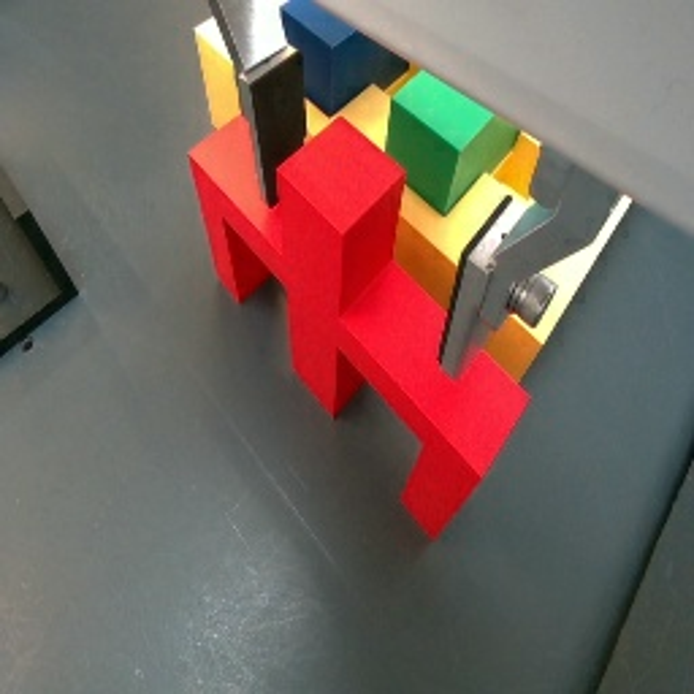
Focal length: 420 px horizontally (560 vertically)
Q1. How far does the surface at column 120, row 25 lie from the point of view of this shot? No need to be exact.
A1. The camera is 13 inches from the surface at column 120, row 25.

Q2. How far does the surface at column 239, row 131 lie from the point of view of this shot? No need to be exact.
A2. The camera is 7 inches from the surface at column 239, row 131.

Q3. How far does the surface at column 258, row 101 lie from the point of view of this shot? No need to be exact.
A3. The camera is 6 inches from the surface at column 258, row 101.

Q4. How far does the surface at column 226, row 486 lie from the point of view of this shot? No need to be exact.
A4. The camera is 8 inches from the surface at column 226, row 486.

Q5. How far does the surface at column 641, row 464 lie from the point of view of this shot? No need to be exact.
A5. The camera is 8 inches from the surface at column 641, row 464.

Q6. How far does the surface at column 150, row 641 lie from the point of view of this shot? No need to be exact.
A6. The camera is 7 inches from the surface at column 150, row 641.

